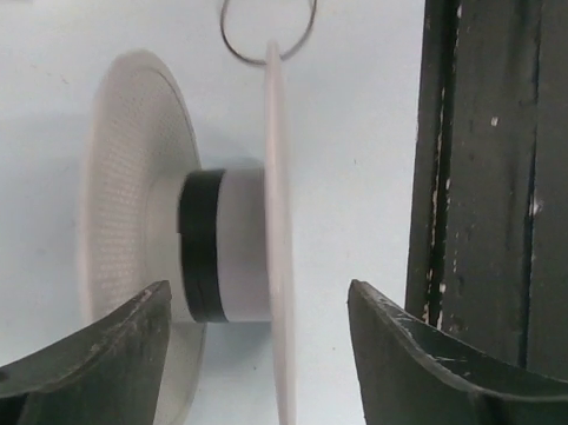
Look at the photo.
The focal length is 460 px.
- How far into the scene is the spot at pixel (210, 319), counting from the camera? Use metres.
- That's 0.229 metres.
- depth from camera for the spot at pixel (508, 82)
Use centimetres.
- It's about 35.6 centimetres away.
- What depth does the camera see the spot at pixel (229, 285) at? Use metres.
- The spot at pixel (229, 285) sits about 0.213 metres away.
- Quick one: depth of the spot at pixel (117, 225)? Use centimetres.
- It's roughly 18.2 centimetres from the lens.
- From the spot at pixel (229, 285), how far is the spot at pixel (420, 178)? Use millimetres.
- Around 199 millimetres, point to point.
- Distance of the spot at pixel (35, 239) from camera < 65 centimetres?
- Yes
